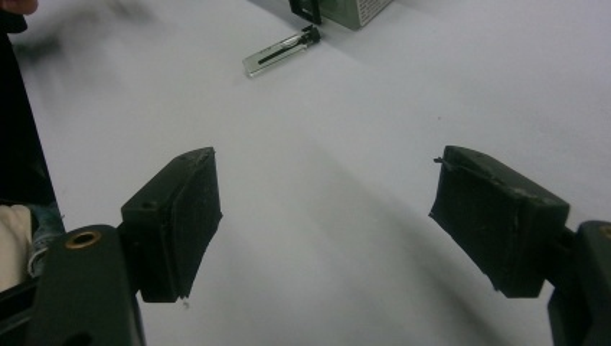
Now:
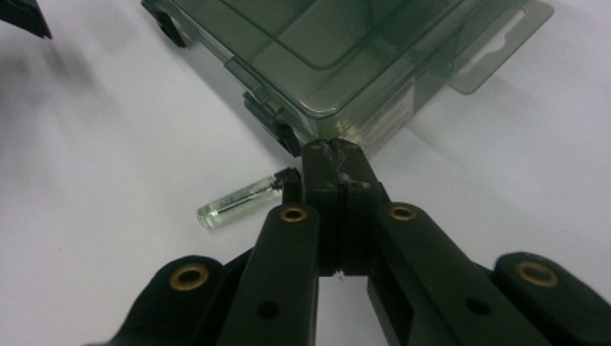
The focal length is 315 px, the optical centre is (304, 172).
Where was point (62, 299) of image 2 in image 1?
[128, 140]
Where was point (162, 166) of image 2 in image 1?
[210, 51]
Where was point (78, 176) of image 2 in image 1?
[140, 70]
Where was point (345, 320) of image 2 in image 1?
[352, 105]
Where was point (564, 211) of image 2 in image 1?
[503, 23]
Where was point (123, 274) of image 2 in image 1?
[179, 116]
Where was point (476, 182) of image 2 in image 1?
[444, 20]
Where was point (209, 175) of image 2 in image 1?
[248, 49]
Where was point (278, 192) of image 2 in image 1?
[302, 46]
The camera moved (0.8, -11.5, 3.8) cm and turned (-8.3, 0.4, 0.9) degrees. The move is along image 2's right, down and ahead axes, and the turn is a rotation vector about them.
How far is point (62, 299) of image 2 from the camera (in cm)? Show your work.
Match in image 1: (128, 140)
Lens distortion: small
Without the rotation = (128, 140) rotated by (8.3, -0.4, -0.9) degrees = (120, 96)
Disparity in y = 96 − 299 = -203 px
Pixels from centre = 96 − 172 = -76 px
Depth = (focal length × move down − pixels from centre × move ahead) / disparity = (315 × (-11.5) − (-76) × 3.8) / (-203) = (-3622.5 − (-288.8)) / (-203) = -3333.7 / (-203) = 16.4 cm
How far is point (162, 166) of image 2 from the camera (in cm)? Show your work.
Match in image 1: (210, 51)
Lens distortion: small
Without the rotation = (210, 51) rotated by (8.3, -0.4, -0.9) degrees = (198, -4)
Disparity in y = -4 − 166 = -170 px
Pixels from centre = -4 − 172 = -176 px
Depth = (focal length × move down − pixels from centre × move ahead) / disparity = (315 × (-11.5) − (-176) × 3.8) / (-170) = (-3622.5 − (-668.8)) / (-170) = -2953.7 / (-170) = 17.4 cm
